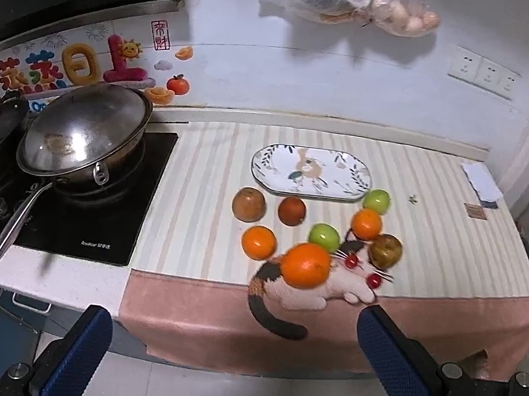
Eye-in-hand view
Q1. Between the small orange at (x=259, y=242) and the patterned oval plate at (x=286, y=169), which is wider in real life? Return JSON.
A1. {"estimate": "patterned oval plate"}

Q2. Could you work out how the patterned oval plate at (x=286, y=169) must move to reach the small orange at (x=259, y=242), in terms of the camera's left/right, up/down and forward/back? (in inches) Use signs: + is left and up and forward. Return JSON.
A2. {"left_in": 3.0, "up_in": -6.0, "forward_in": -6.2}

